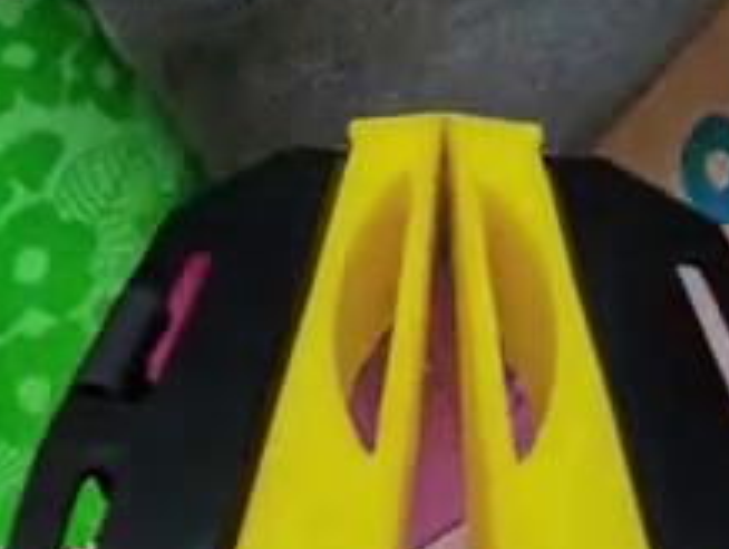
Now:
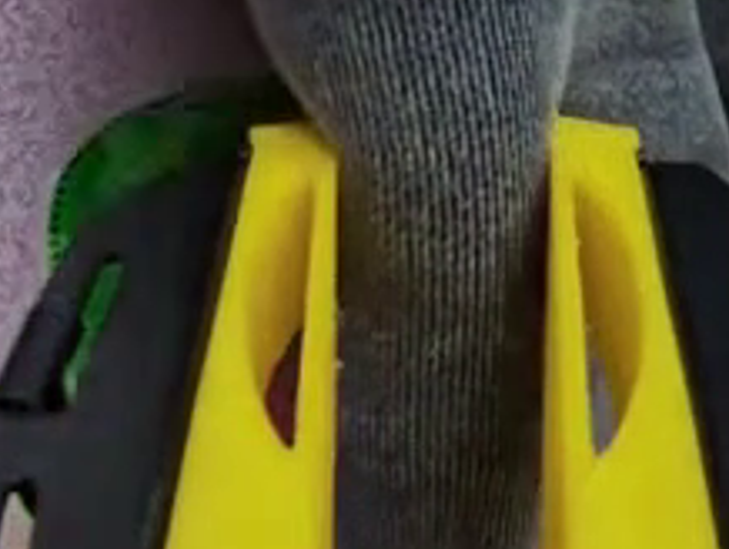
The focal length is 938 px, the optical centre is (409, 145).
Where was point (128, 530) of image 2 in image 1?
on the gripper
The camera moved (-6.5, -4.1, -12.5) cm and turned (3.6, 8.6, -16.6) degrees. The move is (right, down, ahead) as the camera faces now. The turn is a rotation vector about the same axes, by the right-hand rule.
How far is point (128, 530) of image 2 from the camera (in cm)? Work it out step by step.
In image 1: it moves with the camera, so can't triangulate
Estimated depth ≈ 7.1 cm
